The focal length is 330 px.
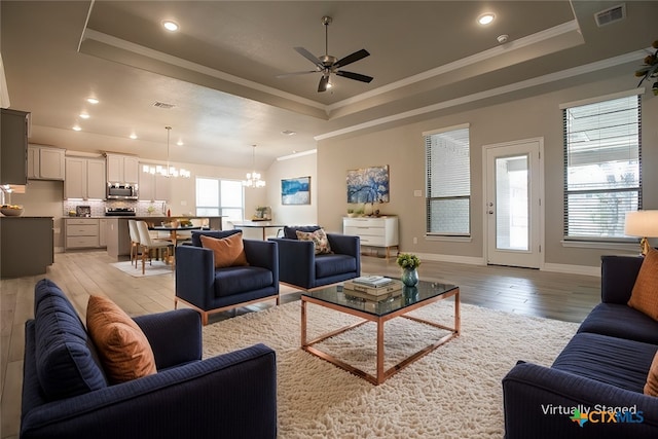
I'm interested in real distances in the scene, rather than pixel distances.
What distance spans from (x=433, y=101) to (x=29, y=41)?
570cm

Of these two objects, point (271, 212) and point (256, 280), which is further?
point (271, 212)

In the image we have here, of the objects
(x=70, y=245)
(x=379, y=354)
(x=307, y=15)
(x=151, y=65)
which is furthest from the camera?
(x=70, y=245)

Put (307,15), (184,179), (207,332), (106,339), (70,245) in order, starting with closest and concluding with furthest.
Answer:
(106,339) → (207,332) → (307,15) → (70,245) → (184,179)

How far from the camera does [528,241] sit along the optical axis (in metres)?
5.38

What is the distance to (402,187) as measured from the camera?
7.06 m

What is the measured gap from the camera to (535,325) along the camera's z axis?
8.89ft

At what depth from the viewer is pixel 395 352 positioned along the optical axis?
2262 mm

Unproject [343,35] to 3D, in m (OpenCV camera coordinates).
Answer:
(0.19, -2.31, 4.11)

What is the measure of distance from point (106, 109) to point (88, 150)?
3.37 meters

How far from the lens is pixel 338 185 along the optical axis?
8297mm

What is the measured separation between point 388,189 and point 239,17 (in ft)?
15.0

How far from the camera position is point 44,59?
416 centimetres

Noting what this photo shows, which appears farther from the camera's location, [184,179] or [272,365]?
[184,179]

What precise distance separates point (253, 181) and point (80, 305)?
6.19m

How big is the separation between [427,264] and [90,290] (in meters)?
5.16

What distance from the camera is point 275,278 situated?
327cm

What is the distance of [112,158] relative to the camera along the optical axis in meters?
8.85

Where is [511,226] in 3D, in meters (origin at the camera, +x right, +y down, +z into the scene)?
(3.11, 0.12, 5.58)

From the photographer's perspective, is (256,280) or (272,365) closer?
(272,365)

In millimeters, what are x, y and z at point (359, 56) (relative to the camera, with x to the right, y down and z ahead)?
(316, -1703, 3408)

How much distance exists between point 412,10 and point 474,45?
1.29 m

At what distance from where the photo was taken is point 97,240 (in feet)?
28.5
